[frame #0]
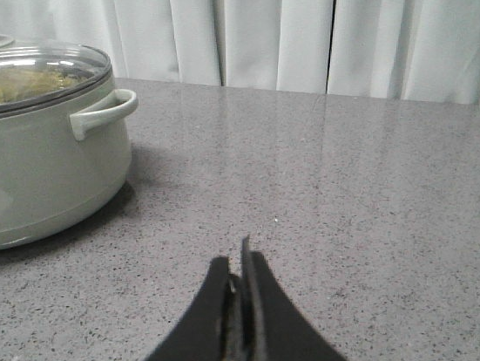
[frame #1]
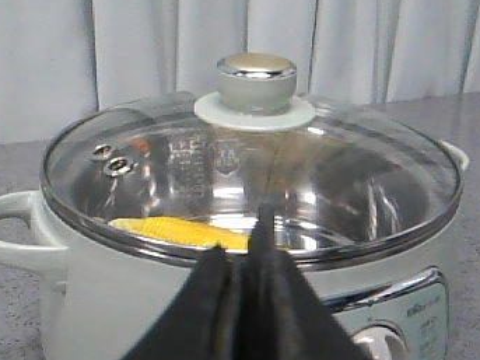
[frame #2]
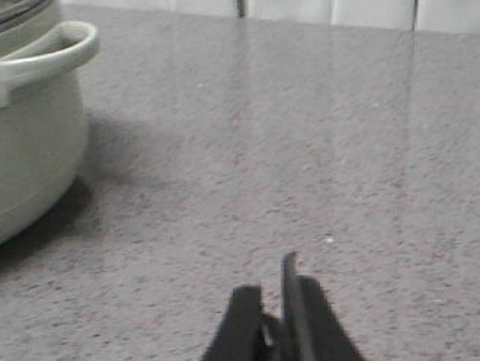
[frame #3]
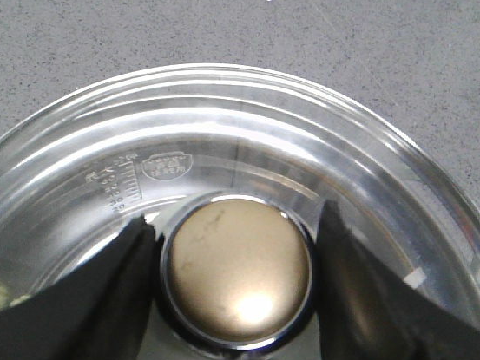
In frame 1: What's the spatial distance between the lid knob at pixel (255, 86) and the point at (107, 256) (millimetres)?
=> 119
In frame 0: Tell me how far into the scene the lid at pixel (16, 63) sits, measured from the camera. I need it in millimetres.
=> 480
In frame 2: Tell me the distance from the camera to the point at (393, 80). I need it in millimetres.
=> 635
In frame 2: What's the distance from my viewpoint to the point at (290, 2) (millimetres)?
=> 789
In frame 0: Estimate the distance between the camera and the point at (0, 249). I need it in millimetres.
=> 378
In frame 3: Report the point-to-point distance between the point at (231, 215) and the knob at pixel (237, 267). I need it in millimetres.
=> 14
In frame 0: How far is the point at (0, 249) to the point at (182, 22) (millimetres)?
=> 533
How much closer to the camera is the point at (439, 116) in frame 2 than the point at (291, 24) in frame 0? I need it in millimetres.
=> 153
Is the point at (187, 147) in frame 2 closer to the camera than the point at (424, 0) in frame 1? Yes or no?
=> yes
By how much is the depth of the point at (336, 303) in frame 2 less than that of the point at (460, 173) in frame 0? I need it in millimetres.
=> 133
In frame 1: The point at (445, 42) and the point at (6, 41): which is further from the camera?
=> point at (445, 42)
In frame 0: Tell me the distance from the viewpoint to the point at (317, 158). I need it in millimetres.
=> 551
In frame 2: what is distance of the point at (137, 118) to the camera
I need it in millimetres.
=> 588
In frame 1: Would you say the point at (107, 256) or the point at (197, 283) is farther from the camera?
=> point at (107, 256)
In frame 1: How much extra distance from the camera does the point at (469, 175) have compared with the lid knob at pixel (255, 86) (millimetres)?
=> 377
